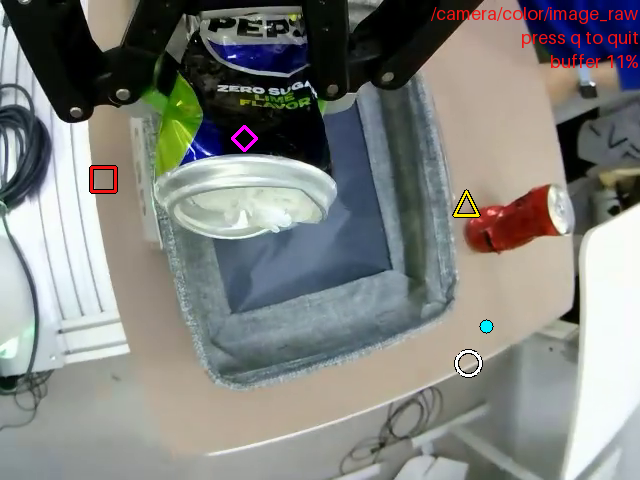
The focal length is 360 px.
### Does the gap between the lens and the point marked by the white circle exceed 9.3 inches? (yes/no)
yes

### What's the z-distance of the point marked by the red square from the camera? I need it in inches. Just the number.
10.8

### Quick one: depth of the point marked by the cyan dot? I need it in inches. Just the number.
15.5

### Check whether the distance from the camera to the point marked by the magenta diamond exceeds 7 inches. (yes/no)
no

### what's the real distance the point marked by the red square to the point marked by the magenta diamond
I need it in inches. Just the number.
9.6

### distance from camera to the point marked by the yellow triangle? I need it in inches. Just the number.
14.8

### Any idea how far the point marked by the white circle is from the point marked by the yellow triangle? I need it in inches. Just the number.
7.4

